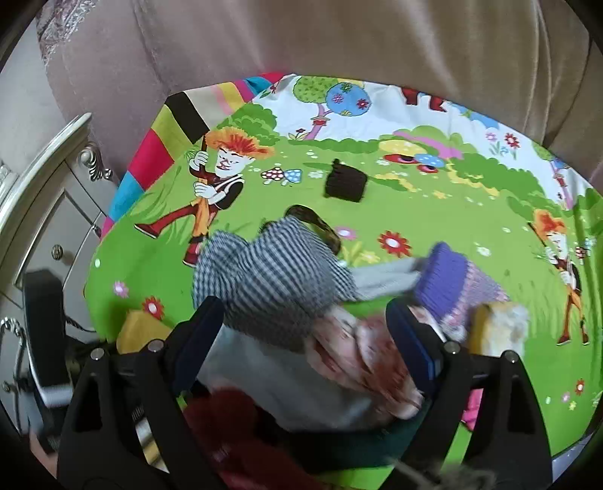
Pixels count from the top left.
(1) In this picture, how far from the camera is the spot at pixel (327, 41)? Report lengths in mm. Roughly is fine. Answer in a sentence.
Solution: Seen from the camera, the spot at pixel (327, 41) lies at a depth of 342mm.
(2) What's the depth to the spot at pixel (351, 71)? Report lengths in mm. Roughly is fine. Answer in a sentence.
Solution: The spot at pixel (351, 71) is at a depth of 398mm.
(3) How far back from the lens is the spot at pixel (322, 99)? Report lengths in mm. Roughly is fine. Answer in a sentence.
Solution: The camera's distance to the spot at pixel (322, 99) comes out to 458mm.
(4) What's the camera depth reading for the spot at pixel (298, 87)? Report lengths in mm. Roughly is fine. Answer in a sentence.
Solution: From the lens, the spot at pixel (298, 87) is about 461mm away.
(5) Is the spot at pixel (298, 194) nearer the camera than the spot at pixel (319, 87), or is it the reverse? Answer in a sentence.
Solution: Comparing the spot at pixel (298, 194) and the spot at pixel (319, 87), the smaller distance from the camera belongs to the spot at pixel (298, 194).
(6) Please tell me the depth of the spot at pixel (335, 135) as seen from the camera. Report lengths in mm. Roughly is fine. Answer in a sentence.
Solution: From the lens, the spot at pixel (335, 135) is about 403mm away.
